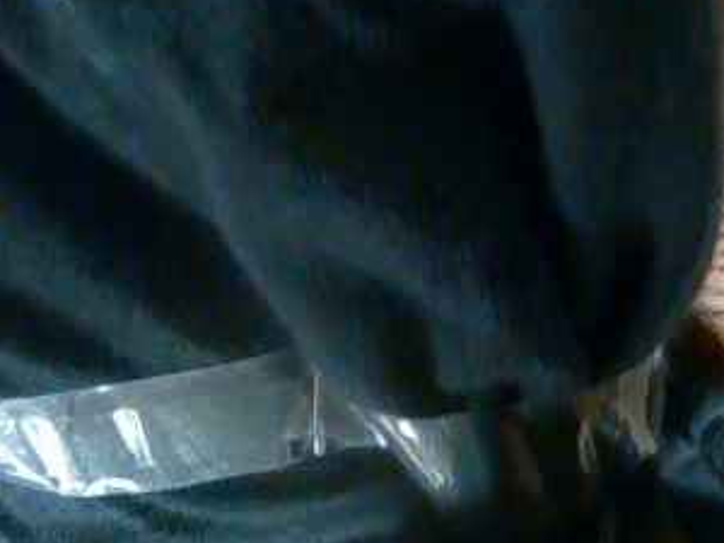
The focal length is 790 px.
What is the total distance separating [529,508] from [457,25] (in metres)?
0.047

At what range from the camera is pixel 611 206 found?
0.240 ft

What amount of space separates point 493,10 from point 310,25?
0.017 metres

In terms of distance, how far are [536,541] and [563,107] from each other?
0.042m

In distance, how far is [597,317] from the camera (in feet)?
0.258

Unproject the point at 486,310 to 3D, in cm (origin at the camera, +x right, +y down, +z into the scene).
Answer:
(1.2, 0.4, 7.6)

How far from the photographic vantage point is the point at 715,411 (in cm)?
8.9

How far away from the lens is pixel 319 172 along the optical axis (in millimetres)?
76

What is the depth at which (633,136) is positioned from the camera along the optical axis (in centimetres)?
7.0

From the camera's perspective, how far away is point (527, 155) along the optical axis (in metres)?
0.075

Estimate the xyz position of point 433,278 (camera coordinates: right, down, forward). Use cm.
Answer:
(0.7, 0.1, 7.7)

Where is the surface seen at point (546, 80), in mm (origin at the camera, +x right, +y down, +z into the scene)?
(17, -18, 70)

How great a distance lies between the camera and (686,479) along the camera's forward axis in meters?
0.094

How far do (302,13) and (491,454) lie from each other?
0.047 metres

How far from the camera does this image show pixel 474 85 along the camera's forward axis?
0.244 feet

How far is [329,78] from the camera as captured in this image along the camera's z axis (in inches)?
2.94
